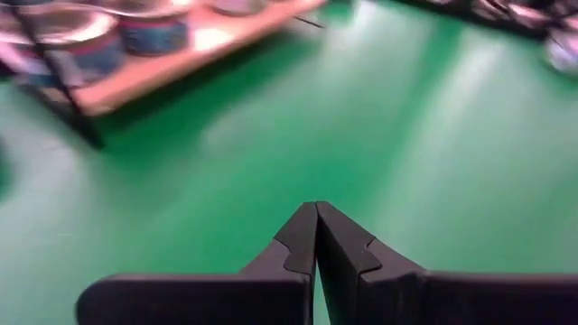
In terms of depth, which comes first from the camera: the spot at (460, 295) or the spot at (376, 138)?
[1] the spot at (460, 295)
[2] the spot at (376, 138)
1
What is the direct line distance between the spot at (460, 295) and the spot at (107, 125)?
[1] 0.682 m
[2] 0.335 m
2
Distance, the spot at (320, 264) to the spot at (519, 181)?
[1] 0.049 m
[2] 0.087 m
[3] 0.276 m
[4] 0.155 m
3
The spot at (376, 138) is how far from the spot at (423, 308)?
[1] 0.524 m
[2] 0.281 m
2
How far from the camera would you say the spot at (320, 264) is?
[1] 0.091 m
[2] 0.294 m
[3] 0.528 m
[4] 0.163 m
1
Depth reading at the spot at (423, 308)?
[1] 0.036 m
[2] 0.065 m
1
